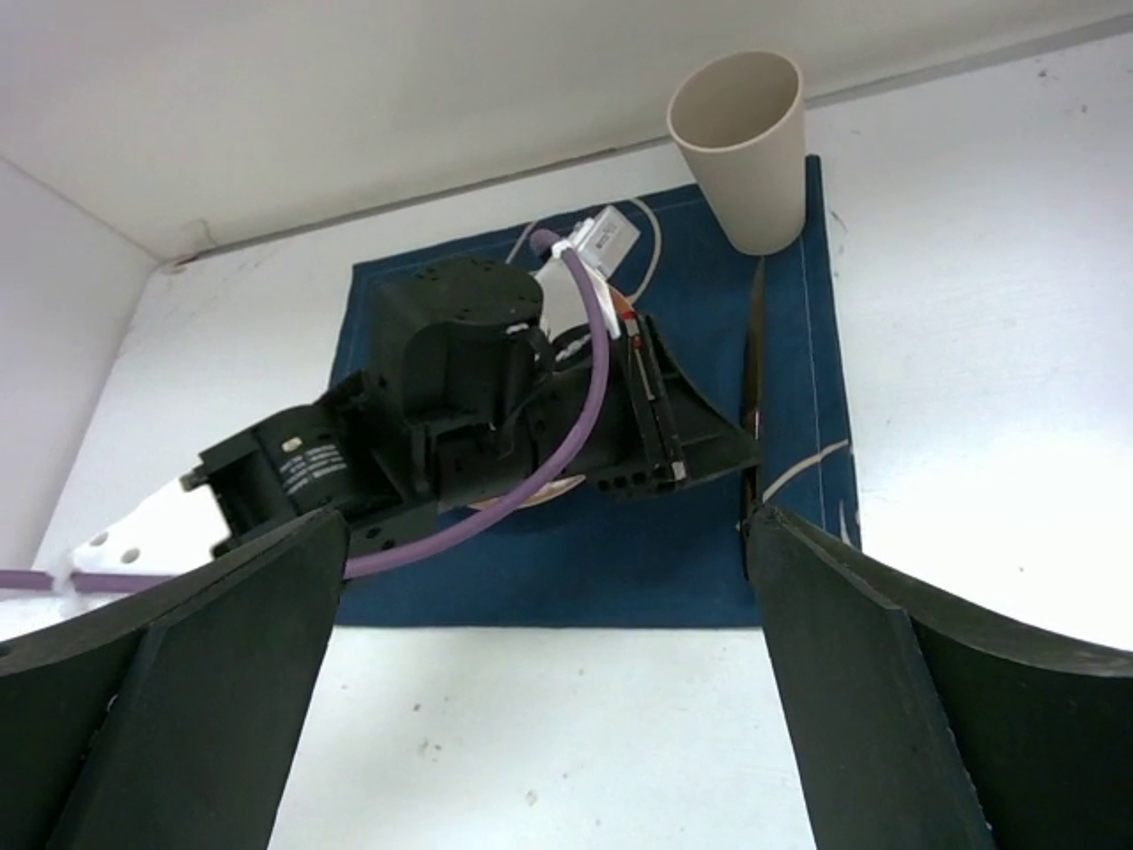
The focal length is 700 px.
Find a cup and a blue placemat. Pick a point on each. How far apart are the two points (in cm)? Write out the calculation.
Cup: pixel (733, 115), depth ≈ 48.4 cm
Blue placemat: pixel (585, 558), depth ≈ 49.3 cm
Difference in the image plane ≈ 32.6 cm
Depth difference = 49.3 − 48.4 = 0.9 cm
Total distance = √(difference in the image plane² + depth difference²) = √(32.6² + 0.9²) = 32.6 cm
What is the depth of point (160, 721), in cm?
8.2
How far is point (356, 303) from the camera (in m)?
0.707
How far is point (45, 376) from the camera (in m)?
0.792
